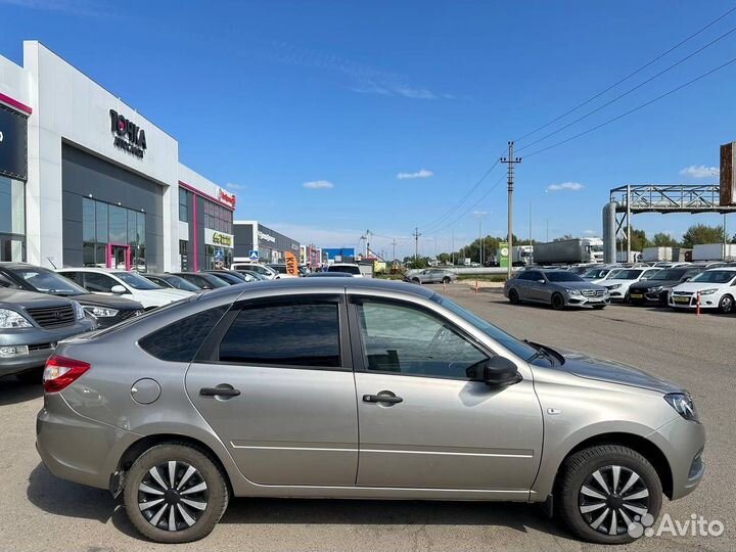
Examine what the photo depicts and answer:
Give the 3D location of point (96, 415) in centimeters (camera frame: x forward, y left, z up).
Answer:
(333, 177, -91)

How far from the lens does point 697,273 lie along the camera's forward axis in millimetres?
21047

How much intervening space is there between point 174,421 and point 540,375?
7.74 ft

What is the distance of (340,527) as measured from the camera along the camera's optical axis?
3.44 metres

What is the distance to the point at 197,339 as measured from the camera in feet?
11.3

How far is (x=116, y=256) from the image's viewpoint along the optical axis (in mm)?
25672

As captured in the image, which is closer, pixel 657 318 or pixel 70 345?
pixel 70 345

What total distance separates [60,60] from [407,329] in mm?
21920

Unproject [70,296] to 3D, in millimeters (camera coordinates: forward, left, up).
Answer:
(9234, 5393, -379)

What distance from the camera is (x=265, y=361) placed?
3.36 metres

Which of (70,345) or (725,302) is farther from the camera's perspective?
(725,302)

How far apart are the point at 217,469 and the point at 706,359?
965 centimetres

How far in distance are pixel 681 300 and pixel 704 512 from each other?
18.0m

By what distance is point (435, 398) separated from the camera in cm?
321

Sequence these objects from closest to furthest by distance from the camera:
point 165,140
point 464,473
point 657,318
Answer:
point 464,473
point 657,318
point 165,140

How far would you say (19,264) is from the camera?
9523 millimetres

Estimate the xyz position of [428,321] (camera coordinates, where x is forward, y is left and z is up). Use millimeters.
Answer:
(3492, -416, -311)

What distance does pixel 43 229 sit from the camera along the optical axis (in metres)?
18.2

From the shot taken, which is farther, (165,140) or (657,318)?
(165,140)

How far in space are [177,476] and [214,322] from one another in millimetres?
1009

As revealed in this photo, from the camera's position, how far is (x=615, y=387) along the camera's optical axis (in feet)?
10.8

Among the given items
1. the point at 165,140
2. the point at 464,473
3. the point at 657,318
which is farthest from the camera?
the point at 165,140

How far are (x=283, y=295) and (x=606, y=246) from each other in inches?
1720
